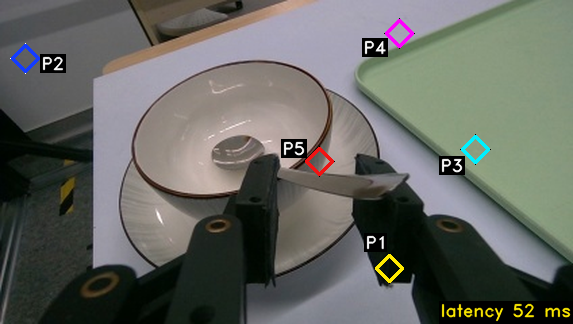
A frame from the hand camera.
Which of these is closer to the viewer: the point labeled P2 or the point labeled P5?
point labeled P5
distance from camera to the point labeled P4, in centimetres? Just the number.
34.6
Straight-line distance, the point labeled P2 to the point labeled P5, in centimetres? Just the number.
142.4
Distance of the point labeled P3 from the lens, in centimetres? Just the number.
21.6
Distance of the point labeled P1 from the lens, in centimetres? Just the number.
7.9
